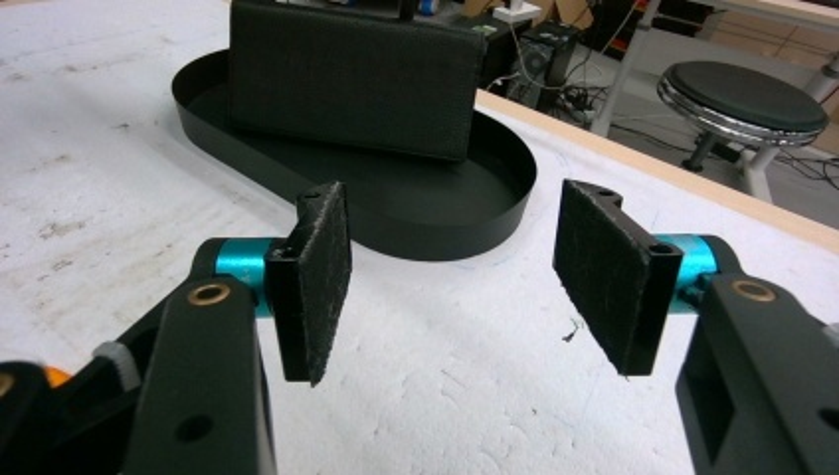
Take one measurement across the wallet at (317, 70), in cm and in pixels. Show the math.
Physical size ≈ 18.1 cm
Edges: (230, 58), (472, 94)
Apparent size = √((472 − 230)² + (94 − 58)²) = 245 px
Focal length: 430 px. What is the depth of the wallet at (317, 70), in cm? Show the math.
Depth = focal length × physical size ÷ apparent size = 430 × 18.1 ÷ 245 = 31.8 cm
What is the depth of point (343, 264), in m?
0.107
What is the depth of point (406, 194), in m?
0.303
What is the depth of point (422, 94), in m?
0.313
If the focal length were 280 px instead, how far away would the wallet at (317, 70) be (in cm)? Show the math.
Depth = focal length × physical size ÷ apparent size = 280 × 18.1 ÷ 245 = 20.7 cm
